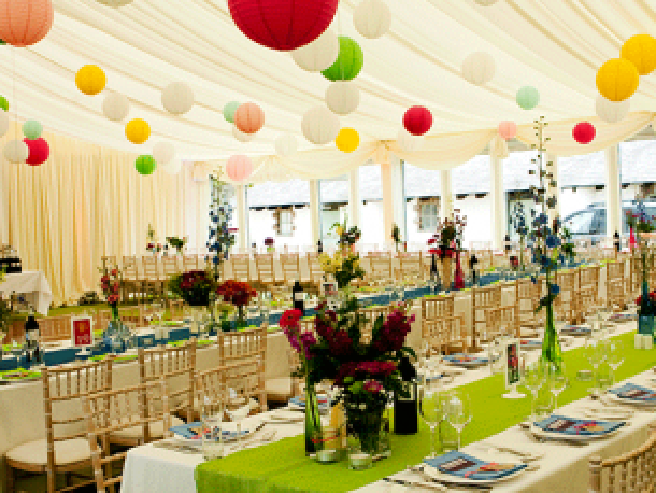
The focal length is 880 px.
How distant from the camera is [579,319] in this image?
24.9 ft

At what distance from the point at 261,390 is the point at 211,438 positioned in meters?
2.07

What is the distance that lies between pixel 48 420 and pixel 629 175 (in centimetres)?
1264

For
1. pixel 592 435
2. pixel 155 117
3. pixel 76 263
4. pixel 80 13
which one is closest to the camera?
pixel 592 435

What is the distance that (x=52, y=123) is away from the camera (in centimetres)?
1557

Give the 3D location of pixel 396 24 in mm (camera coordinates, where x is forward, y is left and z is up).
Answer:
(9945, -775, 2505)

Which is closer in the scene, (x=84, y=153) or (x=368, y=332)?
(x=368, y=332)

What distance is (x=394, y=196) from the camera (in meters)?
17.0

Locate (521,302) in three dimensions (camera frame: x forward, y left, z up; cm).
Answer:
(812, -178, -52)

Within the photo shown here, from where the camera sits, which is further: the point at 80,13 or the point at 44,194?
the point at 44,194

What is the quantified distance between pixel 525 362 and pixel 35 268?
45.5 feet

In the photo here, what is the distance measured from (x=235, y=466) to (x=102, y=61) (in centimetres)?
978

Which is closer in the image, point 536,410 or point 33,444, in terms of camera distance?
point 536,410

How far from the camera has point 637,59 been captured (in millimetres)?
7359

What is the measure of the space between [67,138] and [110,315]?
11958 millimetres

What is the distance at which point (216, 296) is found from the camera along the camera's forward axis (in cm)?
604

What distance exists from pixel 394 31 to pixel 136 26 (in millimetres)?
2999

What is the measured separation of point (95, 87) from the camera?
920cm

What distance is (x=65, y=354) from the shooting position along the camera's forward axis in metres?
5.69

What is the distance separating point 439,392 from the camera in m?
2.90

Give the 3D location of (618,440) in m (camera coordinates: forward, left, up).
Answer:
(2.94, -0.96, -0.64)

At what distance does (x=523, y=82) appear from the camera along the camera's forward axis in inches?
467

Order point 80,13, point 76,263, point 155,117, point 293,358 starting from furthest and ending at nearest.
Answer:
point 76,263, point 155,117, point 80,13, point 293,358
